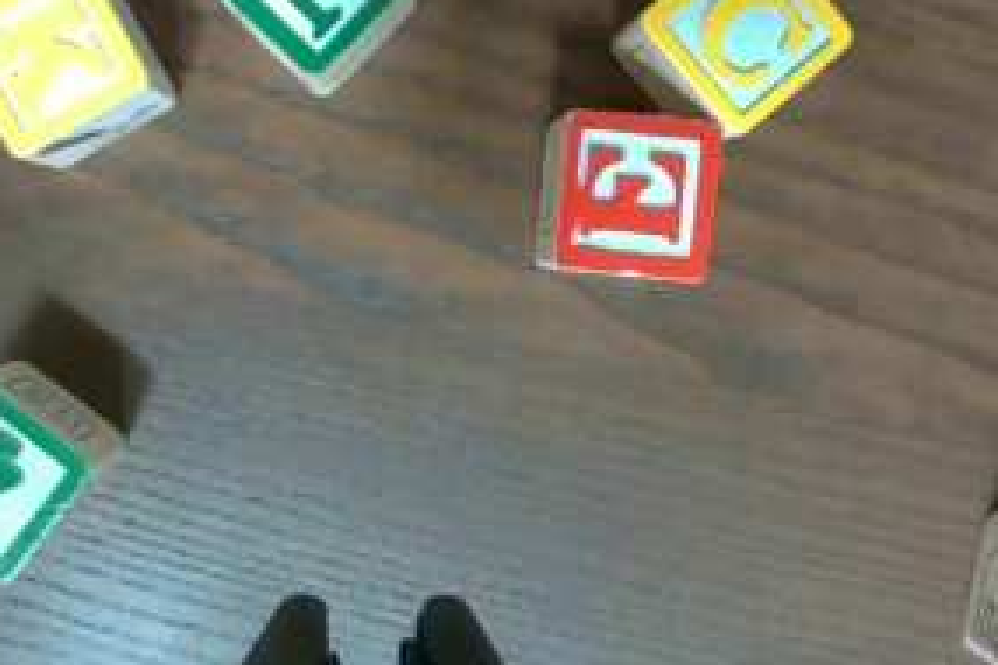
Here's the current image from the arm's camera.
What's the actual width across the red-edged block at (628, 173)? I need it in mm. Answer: 32 mm
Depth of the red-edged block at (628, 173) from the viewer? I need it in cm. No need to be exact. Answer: 21 cm
